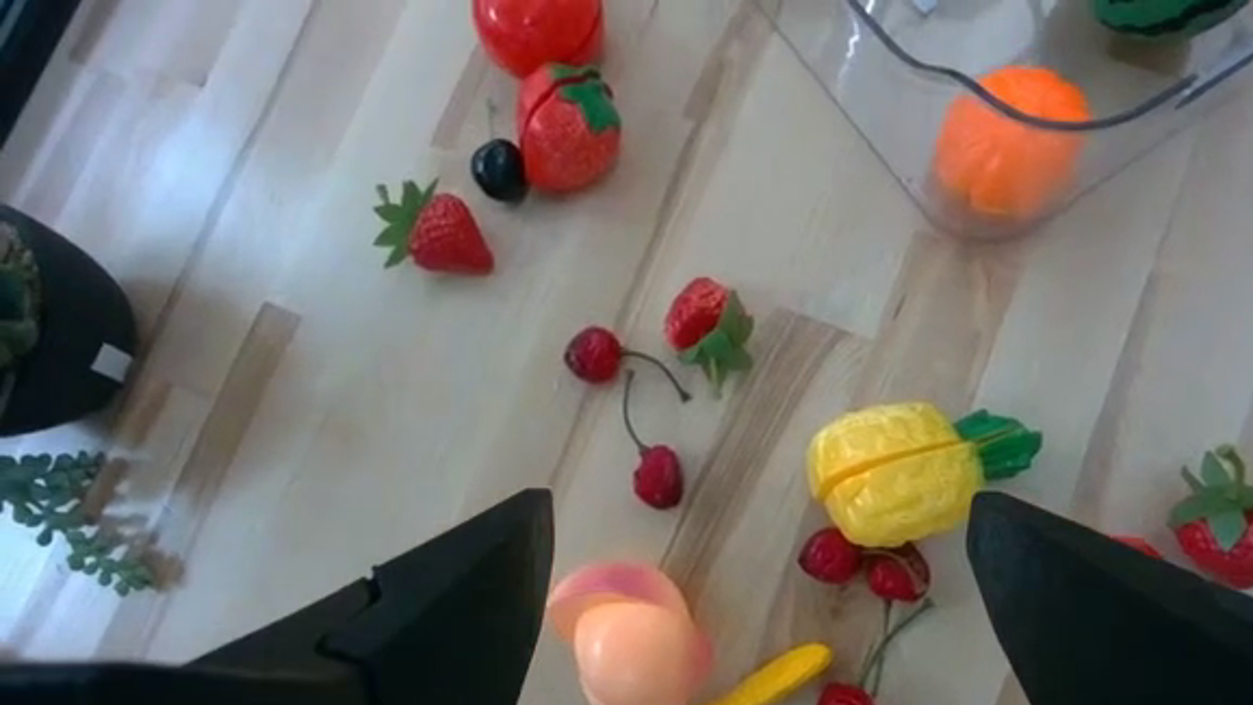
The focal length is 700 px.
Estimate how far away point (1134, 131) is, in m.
0.27
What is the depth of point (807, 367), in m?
0.28
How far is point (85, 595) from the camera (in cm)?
31.3
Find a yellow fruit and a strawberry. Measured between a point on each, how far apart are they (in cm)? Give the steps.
Yellow fruit: pixel (902, 465), depth ≈ 22.6 cm
Strawberry: pixel (1230, 521), depth ≈ 22.1 cm
Gap across the image ≈ 10.5 cm
Depth gap = 22.6 - 22.1 = 0.5 cm
Straight-line distance = √(gap across the image² + depth gap²) = √(10.5² + 0.5²) = 10.5 cm
